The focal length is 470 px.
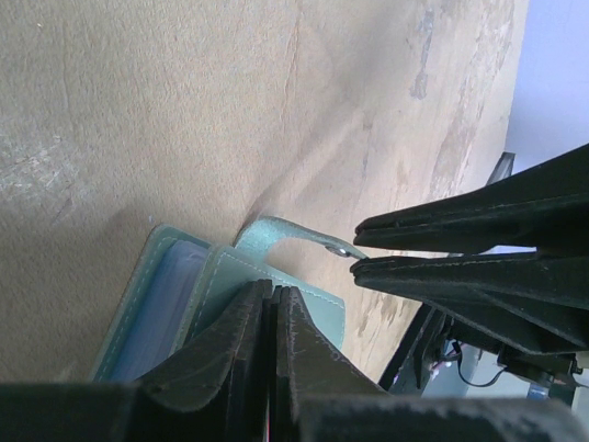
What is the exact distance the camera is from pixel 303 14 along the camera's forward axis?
17.6 cm

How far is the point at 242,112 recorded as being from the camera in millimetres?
162

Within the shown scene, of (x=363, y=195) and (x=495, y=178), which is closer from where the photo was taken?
(x=363, y=195)

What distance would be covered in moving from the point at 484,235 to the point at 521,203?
23 millimetres

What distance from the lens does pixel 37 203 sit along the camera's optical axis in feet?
0.355

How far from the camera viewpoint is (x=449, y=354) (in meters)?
0.580

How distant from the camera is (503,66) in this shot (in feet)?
1.693

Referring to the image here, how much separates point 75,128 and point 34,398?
0.303ft

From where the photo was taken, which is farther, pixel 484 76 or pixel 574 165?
pixel 484 76

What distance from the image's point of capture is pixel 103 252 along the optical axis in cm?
12.8

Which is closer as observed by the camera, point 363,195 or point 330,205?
point 330,205

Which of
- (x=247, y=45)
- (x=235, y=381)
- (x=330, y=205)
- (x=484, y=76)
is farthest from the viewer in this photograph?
(x=484, y=76)

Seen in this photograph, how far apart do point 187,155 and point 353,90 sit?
0.111 m

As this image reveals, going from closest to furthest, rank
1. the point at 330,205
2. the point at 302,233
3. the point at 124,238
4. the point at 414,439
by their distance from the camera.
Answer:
the point at 414,439 → the point at 124,238 → the point at 302,233 → the point at 330,205

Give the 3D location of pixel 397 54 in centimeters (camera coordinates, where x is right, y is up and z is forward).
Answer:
(5.7, 9.2, 26.0)

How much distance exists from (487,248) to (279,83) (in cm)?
9.8

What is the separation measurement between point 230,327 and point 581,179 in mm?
107

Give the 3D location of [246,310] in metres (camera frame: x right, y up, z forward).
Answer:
(-0.011, -0.021, 0.112)

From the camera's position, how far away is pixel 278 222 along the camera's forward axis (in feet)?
0.636

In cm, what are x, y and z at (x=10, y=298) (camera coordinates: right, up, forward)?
(-6.6, -1.8, 10.9)

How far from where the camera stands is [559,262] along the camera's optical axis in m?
0.131

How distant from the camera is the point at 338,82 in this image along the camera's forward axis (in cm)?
21.2

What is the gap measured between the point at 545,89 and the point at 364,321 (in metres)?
0.493
